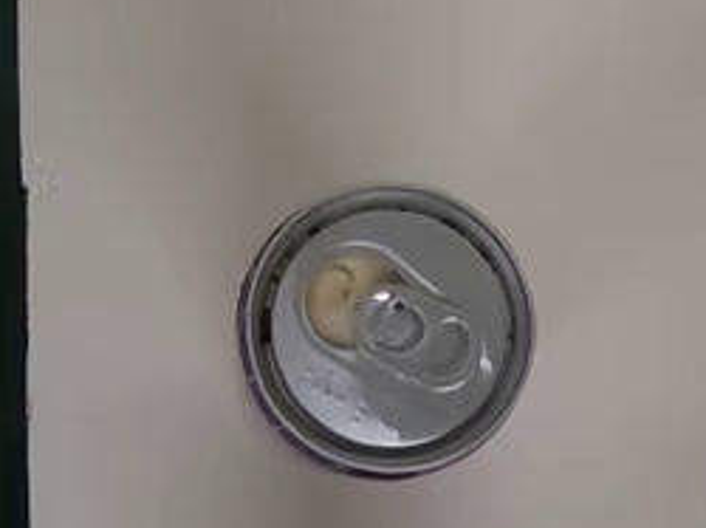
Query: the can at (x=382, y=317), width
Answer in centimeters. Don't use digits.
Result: Six centimetres.
